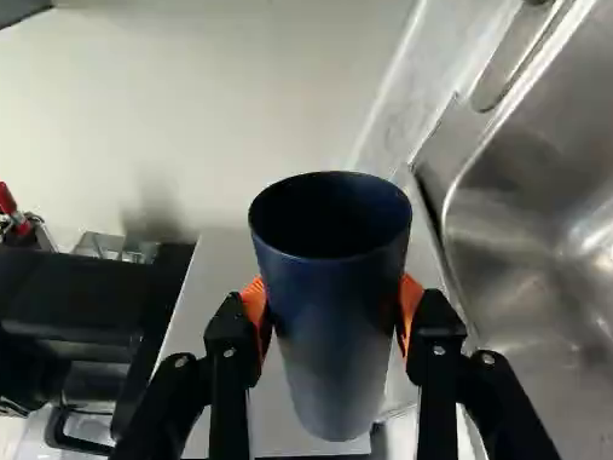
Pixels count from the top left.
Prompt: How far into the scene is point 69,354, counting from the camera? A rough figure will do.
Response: Around 19 in.

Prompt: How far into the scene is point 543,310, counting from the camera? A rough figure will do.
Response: Around 13 in.

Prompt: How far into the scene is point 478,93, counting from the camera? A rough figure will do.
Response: Around 13 in.

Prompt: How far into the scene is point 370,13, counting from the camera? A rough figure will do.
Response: Around 14 in.

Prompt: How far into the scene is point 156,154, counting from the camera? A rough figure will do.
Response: Around 21 in.

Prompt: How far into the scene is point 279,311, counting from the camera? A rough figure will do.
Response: Around 5 in.

